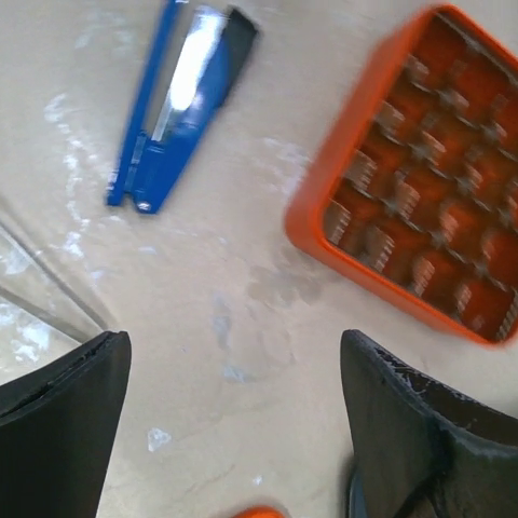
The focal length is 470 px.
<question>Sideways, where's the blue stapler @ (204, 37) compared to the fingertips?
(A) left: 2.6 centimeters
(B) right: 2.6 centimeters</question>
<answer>(A) left: 2.6 centimeters</answer>
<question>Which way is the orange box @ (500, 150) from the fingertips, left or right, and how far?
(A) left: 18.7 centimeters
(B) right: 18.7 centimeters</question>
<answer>(B) right: 18.7 centimeters</answer>
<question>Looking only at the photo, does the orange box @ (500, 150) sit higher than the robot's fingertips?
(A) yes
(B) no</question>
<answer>(A) yes</answer>
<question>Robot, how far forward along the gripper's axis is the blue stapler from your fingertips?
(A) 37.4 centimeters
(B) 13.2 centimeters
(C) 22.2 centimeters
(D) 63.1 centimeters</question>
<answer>(C) 22.2 centimeters</answer>
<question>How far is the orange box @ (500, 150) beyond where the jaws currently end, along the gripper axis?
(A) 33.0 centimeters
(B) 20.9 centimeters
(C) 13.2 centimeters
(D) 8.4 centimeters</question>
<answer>(B) 20.9 centimeters</answer>
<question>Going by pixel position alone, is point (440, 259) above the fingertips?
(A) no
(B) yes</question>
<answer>(B) yes</answer>
